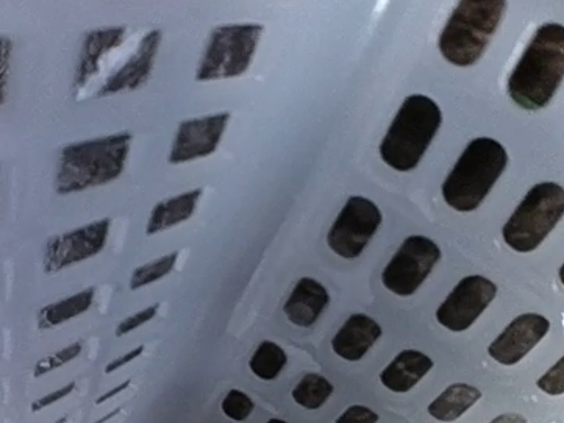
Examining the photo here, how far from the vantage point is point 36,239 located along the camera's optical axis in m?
0.05

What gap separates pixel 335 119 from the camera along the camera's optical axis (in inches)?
2.63

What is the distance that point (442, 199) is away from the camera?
6.6 centimetres

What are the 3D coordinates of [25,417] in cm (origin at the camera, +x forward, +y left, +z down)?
(6.5, 3.5, 2.9)

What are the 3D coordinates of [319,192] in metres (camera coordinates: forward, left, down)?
(0.073, -0.005, -0.003)

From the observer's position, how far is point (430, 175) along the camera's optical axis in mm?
65

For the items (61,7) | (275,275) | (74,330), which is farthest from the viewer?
(275,275)

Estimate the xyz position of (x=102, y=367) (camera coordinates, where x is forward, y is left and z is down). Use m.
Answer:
(0.072, 0.026, 0.023)

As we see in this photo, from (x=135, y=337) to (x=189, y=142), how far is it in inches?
1.34

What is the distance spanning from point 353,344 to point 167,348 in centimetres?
3.0

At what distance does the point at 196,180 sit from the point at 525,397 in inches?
2.26

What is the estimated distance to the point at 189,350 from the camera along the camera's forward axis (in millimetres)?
91

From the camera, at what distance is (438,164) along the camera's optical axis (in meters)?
0.06

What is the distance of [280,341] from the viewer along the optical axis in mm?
87

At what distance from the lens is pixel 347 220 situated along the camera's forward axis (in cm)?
7.4

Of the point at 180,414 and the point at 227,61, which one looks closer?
the point at 227,61

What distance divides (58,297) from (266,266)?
0.04 m

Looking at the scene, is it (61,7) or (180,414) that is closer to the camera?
(61,7)

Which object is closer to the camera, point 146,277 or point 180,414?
point 146,277

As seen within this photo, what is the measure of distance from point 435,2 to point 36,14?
0.139 ft

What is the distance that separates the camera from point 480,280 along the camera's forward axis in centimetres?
6.8

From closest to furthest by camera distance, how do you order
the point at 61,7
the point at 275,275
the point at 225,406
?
the point at 61,7
the point at 275,275
the point at 225,406

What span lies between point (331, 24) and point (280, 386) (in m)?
0.06
